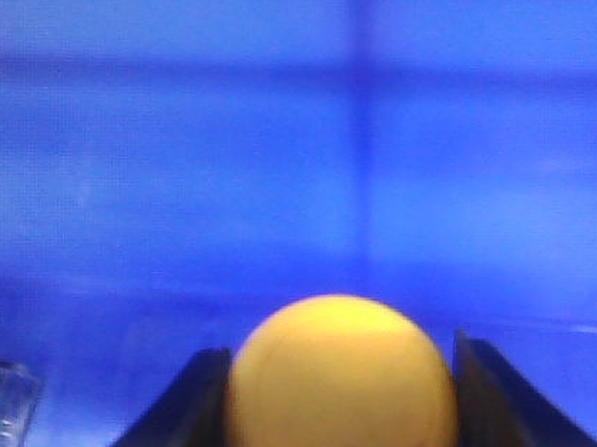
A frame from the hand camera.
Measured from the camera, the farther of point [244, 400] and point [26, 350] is point [26, 350].
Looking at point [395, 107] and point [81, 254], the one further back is point [81, 254].
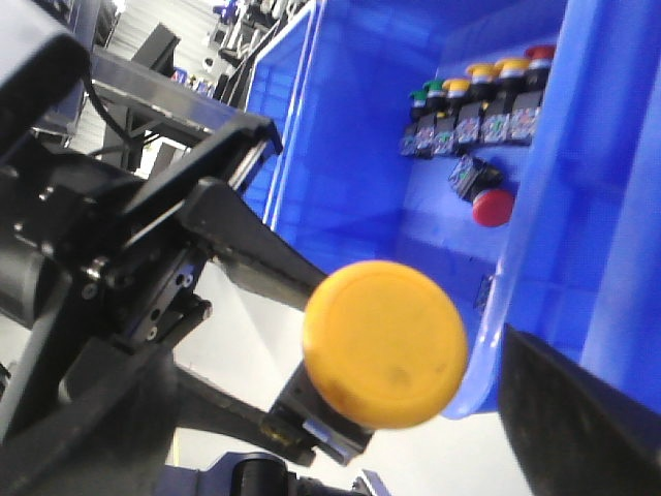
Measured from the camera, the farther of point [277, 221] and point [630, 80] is point [277, 221].
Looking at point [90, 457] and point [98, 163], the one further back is point [98, 163].
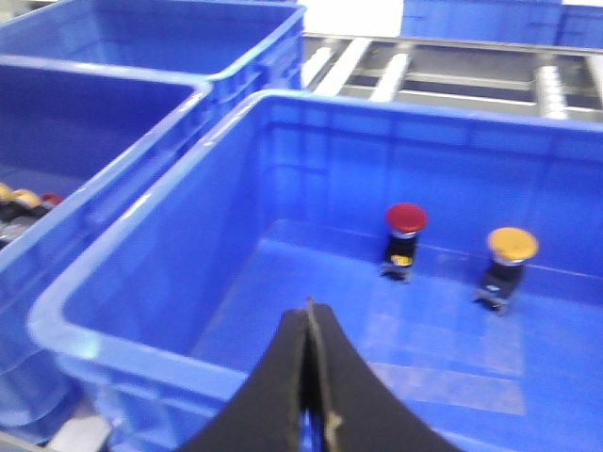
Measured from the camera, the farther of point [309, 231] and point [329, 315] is point [309, 231].
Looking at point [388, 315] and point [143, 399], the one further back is point [388, 315].
